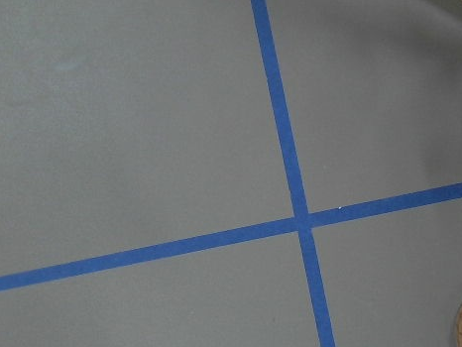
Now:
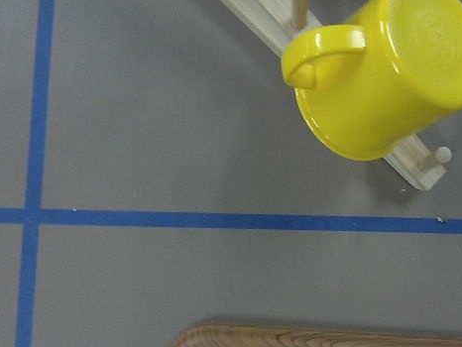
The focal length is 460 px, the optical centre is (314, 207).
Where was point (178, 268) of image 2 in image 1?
[448, 239]
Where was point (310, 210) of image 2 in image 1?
out of view
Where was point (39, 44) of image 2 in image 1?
[268, 64]
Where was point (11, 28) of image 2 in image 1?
[239, 56]
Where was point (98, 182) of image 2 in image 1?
[355, 178]
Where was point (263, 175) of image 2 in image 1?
out of view
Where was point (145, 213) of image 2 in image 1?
[404, 196]
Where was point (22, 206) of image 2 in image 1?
[292, 215]
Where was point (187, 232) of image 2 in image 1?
[448, 205]
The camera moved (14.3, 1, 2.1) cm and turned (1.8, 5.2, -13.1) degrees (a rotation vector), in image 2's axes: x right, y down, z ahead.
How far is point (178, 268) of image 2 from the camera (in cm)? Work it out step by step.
Match in image 1: (448, 239)
Lens distortion: small
Corrected for the turn = (448, 239) rotated by (-1.8, -5.2, 13.1) degrees = (392, 277)
Parallax in x = 392 − 178 = 214 px
Pixels from centre = 392 − 314 = 78 px
Depth = (focal length × move right − pixels from centre × move ahead) ÷ parallax = (460 × 14.3 − 78 × 2.1) ÷ 214 = (6578 − 163.8) ÷ 214 = 6414.2 ÷ 214 = 30.0 cm
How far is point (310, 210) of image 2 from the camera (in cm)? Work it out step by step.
Match in image 1: out of view, so can't triangulate
Depth ≈ 30.6 cm
